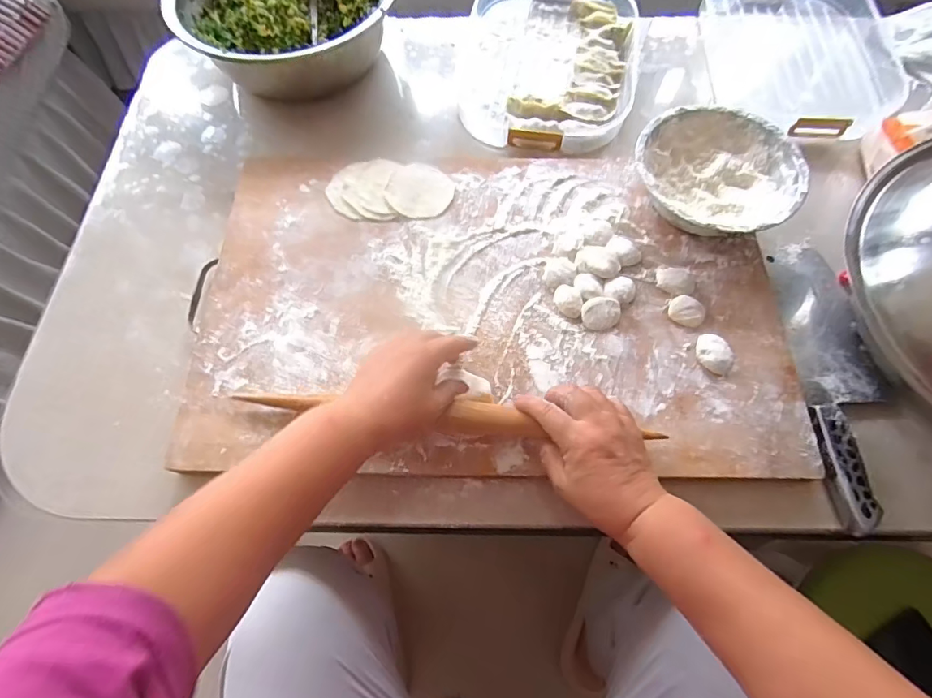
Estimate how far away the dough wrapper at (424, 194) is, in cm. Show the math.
Edge pixels: (384, 191), (455, 191)
Actual span: about 7.9 cm
Span in the image = 455 - 384 = 71 px
Focal length: about 480 px
Depth = focal length * actual span / span in the image = 480 * 7.9 / 71 = 53.4 cm
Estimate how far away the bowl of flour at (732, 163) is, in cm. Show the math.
Edge pixels: (636, 170), (809, 170)
Actual span: about 18.2 cm
Span in the image = 809 - 636 = 173 px
Depth = focal length * actual span / span in the image = 480 * 18.2 / 173 = 50.5 cm
